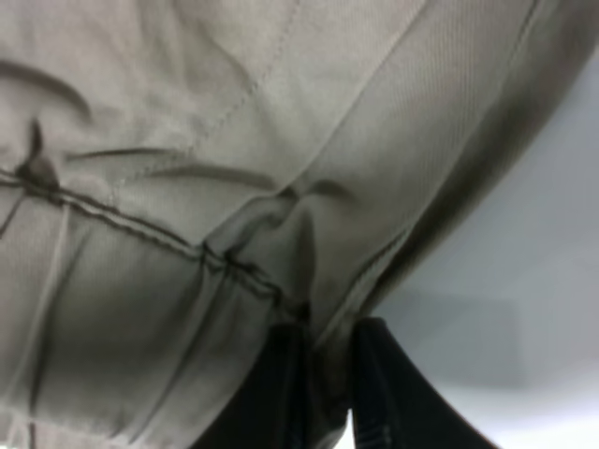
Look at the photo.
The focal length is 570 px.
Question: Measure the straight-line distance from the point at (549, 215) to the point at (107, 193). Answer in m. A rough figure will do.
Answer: approximately 0.09 m

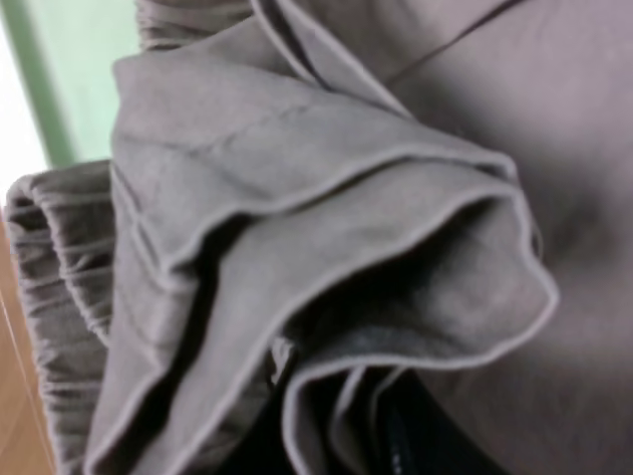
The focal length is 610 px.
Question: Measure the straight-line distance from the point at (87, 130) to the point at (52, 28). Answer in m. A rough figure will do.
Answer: approximately 0.04 m

